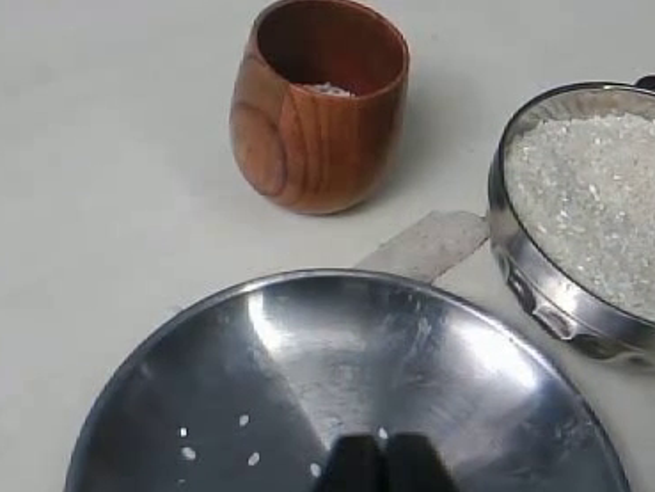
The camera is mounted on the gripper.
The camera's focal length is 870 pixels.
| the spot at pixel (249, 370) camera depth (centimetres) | 34.0 |
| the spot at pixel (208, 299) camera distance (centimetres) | 34.6 |
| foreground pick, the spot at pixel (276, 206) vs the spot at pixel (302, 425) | spot at pixel (302, 425) |
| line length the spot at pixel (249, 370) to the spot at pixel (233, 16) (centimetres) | 22.6 |
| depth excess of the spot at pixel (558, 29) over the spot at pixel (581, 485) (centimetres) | 21.0 |
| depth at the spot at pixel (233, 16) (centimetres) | 48.3 |
